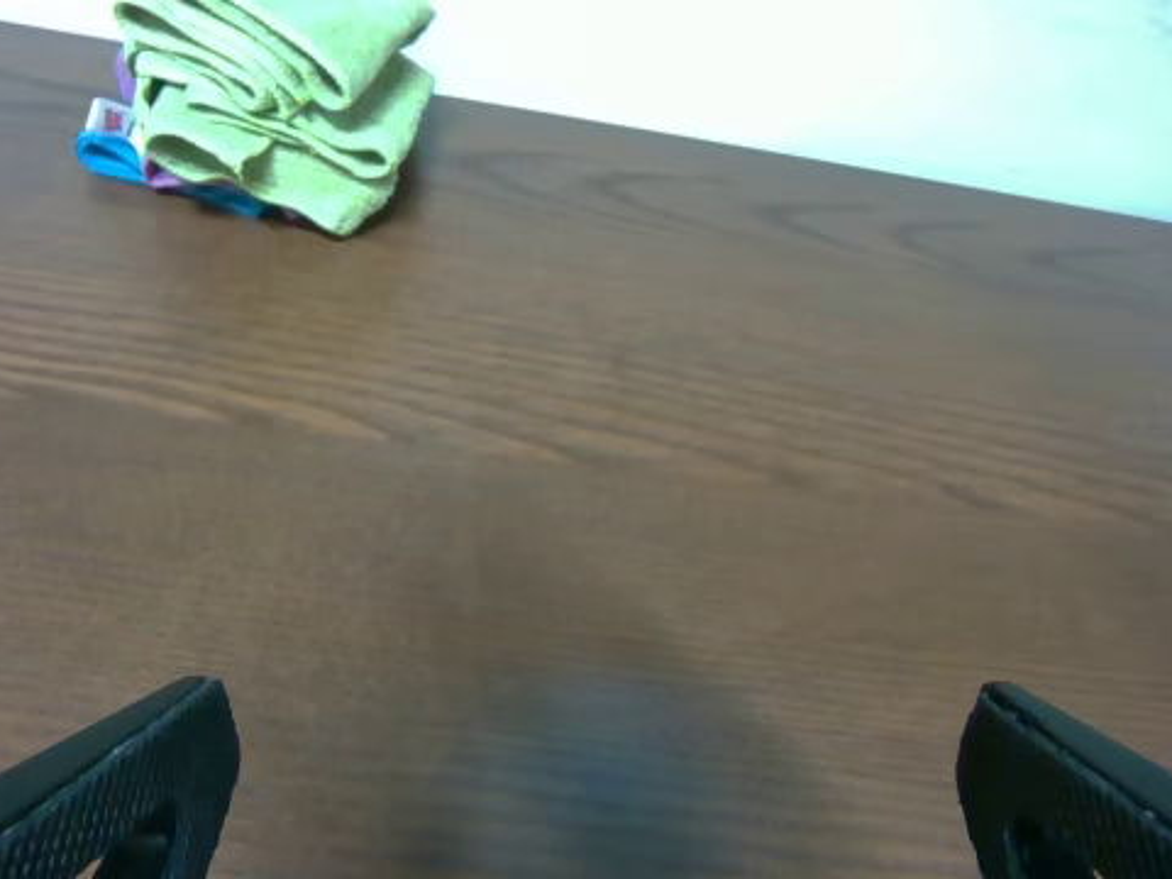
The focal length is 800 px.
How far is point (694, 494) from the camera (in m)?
0.33
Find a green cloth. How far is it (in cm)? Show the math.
Pixel: (284, 94)
Opposite edges: (137, 117), (418, 117)
Size in the image = 418 − 137 = 281 px
True size ≈ 13.8 cm
Distance = focal length × true size ÷ size in the image = 800 × 13.8 ÷ 281 = 39.3 cm
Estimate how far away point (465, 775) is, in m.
0.23
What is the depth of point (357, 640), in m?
0.25
